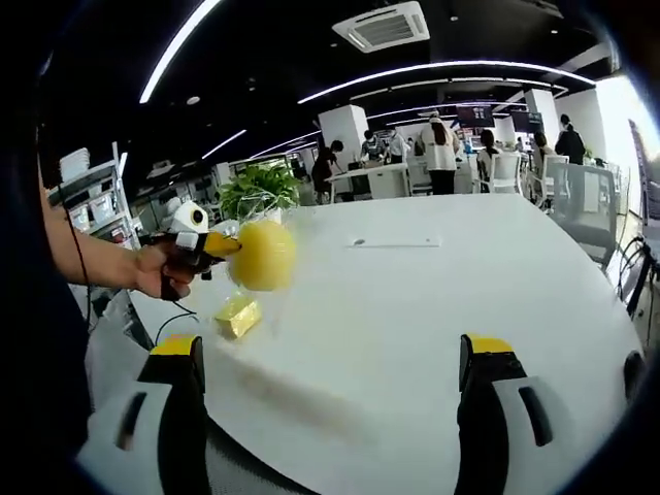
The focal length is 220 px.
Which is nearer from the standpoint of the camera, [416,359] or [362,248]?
[416,359]

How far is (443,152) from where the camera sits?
2.15 meters

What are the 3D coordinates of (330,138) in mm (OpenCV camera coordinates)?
(-22, -2722, 5151)

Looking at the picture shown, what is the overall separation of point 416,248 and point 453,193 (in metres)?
2.38

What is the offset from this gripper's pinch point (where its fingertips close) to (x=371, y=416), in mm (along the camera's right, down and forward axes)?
(35, 141, 60)

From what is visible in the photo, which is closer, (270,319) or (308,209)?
(270,319)

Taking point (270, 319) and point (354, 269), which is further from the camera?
point (354, 269)

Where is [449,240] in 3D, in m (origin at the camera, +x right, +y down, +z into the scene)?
(0.325, -0.009, 0.539)

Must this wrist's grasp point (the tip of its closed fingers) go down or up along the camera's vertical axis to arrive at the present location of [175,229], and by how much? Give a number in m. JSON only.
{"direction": "up", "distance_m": 0.078}

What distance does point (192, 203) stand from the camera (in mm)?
305

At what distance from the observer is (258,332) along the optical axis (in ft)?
1.23

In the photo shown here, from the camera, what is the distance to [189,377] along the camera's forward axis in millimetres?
62

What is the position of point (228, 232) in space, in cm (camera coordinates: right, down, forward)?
(-64.2, -7.2, 125.1)

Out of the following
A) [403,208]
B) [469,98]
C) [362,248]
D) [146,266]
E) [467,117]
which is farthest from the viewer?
[469,98]

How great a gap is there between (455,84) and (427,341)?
6069mm

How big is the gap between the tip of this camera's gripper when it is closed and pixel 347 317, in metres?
0.26

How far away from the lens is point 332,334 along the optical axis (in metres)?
0.34

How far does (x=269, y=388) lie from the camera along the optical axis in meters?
0.25

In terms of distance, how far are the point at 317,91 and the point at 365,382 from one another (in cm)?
454.8

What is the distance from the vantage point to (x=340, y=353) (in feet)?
0.97

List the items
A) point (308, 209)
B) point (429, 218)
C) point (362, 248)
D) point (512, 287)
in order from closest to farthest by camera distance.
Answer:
point (512, 287) < point (362, 248) < point (429, 218) < point (308, 209)

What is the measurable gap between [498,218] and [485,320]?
0.51 metres

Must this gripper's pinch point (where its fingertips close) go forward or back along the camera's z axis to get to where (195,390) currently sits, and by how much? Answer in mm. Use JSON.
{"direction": "back", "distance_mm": 69}

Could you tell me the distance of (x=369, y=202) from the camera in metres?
1.16

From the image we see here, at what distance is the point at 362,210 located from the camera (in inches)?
40.84

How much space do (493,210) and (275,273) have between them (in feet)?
2.67

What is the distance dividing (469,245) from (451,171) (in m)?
2.28
